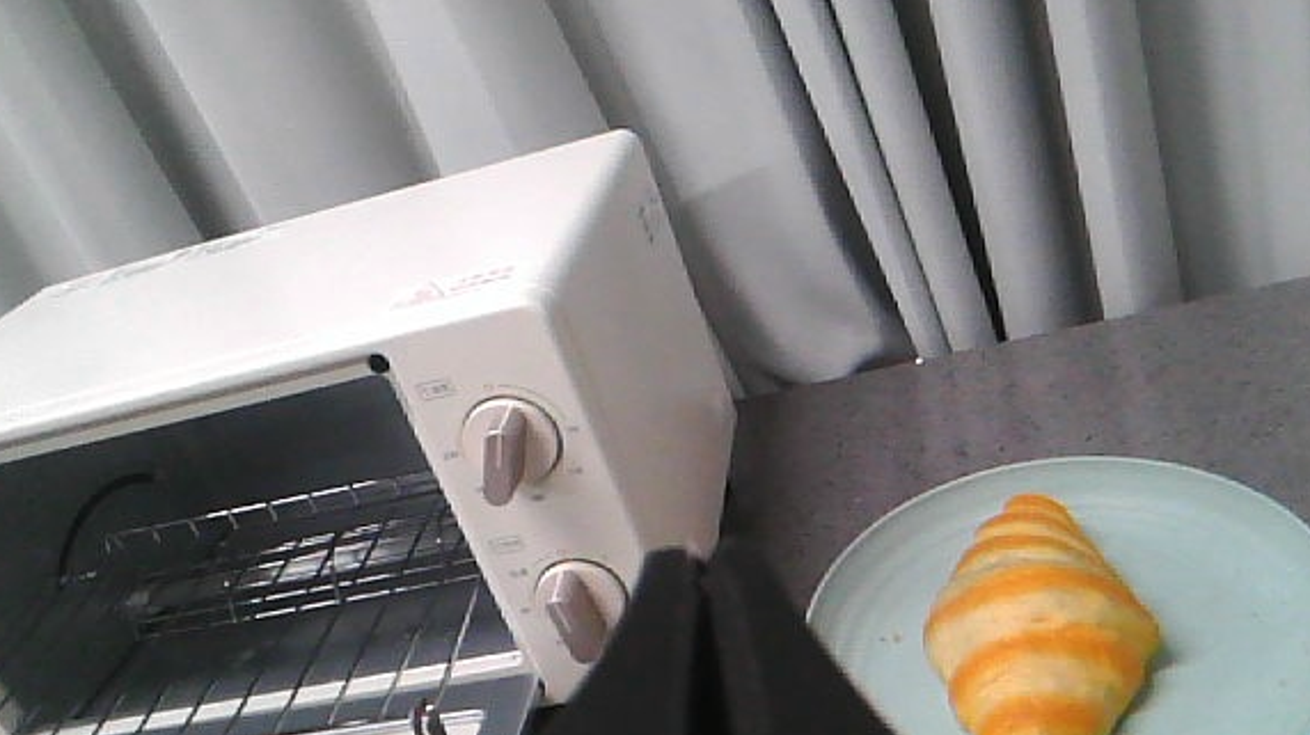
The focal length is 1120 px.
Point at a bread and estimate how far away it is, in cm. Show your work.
Location: (1043, 644)
Edges: (956, 716), (1124, 580)
Size in the image = √((1124 − 956)² + (716 − 580)²) = 216 px
True size ≈ 7.7 cm
Distance = focal length × true size ÷ size in the image = 1120 × 7.7 ÷ 216 = 39.9 cm
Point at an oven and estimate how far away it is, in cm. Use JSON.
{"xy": [612, 326], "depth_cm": 44.3}
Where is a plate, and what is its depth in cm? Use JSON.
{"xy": [1251, 601], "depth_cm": 42.6}
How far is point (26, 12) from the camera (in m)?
0.661
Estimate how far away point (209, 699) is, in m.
0.526
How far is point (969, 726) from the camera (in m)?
0.394
